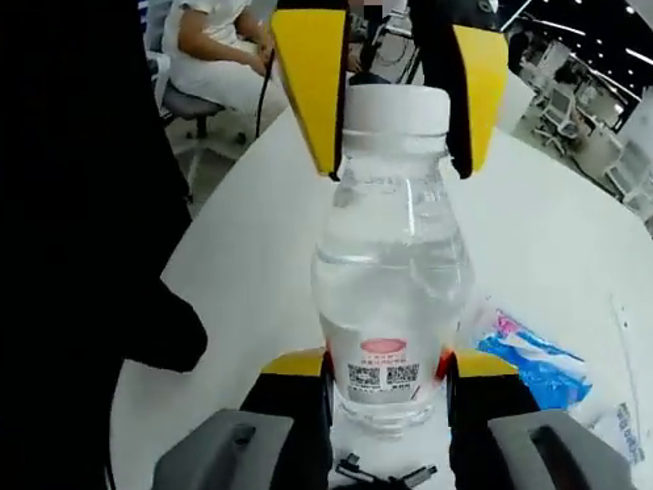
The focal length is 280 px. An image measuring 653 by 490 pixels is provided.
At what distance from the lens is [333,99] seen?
6.4cm

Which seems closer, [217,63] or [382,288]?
[382,288]

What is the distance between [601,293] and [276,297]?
462 millimetres

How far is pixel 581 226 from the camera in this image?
0.369 m

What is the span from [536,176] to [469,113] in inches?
21.22

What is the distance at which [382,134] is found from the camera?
6.7cm

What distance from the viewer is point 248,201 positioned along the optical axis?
27.1cm

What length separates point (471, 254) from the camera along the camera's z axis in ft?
0.909

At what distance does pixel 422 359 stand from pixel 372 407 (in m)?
0.032

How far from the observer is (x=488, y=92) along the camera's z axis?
0.066 meters

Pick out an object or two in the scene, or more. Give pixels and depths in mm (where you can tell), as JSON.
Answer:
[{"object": "clear water bottle", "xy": [392, 275]}, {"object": "white cap", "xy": [394, 109], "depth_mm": 63}, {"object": "white table", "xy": [559, 235], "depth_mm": 333}]

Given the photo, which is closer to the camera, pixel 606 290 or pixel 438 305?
pixel 438 305

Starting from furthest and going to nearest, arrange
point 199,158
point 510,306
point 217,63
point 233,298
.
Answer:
point 199,158
point 217,63
point 510,306
point 233,298

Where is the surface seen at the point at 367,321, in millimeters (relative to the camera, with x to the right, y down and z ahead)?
(11, 23, 79)

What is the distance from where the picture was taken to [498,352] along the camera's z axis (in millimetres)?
175

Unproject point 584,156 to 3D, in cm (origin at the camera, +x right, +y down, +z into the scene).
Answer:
(340.1, -117.5, 238.8)

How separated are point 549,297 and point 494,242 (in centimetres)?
10.4

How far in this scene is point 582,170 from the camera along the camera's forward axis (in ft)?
7.887
